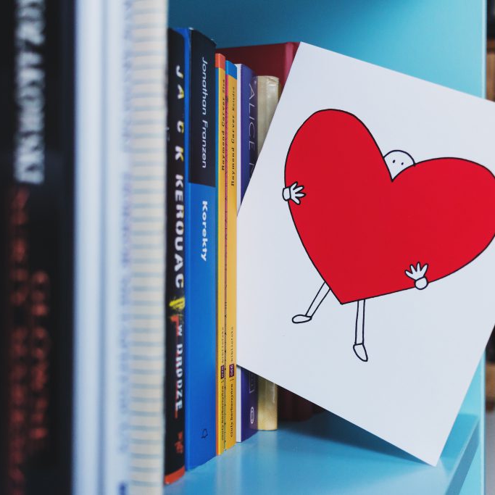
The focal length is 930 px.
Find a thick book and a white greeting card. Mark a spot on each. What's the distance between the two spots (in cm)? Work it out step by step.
Thick book: pixel (175, 256), depth ≈ 42.0 cm
White greeting card: pixel (385, 242), depth ≈ 47.9 cm
Gap across the image ≈ 10.3 cm
Depth gap = 47.9 − 42.0 = 5.9 cm
Distance = √(gap across the image² + depth gap²) = √(10.3² + 5.9²) = 11.9 cm
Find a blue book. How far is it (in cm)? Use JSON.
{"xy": [200, 251], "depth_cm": 44.3}
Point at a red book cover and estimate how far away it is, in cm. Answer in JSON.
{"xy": [277, 68], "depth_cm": 51.5}
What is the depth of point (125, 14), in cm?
34.0
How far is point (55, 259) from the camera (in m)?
0.325
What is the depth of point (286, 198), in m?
0.490
